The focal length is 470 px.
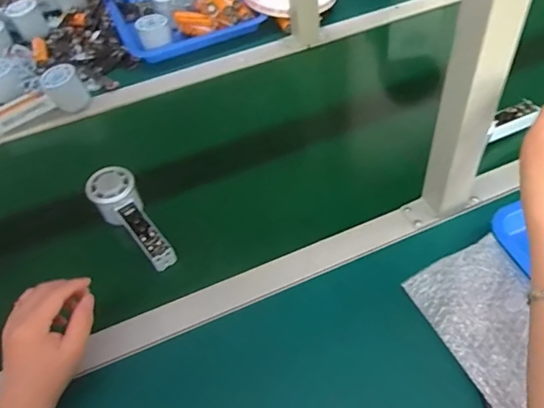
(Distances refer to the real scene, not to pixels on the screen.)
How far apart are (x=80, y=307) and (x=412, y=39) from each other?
0.85 meters

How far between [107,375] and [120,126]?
0.47 metres

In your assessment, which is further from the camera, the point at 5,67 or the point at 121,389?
the point at 5,67

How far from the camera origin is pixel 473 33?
15.89 inches

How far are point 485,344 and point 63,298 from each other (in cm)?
41.5

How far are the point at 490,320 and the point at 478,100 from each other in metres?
0.22

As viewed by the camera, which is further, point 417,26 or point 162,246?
point 417,26

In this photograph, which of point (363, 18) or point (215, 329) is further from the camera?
point (363, 18)

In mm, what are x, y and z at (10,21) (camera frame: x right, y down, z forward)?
(-466, -325, 912)

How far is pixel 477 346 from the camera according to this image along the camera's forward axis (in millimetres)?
454

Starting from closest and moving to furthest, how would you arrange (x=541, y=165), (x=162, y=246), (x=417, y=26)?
1. (x=541, y=165)
2. (x=162, y=246)
3. (x=417, y=26)

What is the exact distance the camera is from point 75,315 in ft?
1.55

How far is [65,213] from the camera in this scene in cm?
66.8

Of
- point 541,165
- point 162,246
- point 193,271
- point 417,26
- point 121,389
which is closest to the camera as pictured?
point 541,165

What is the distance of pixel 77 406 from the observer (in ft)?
1.58

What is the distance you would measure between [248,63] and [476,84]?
523 millimetres

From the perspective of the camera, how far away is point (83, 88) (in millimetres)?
801

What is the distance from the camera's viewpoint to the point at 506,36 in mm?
404

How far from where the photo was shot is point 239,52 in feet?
2.89

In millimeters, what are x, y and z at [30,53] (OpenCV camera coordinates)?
(-418, -261, 880)

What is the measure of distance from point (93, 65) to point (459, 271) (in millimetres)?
712

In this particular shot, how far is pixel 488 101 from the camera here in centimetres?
45.3

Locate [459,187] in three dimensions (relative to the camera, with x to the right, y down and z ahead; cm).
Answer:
(22.3, -2.0, 54.7)
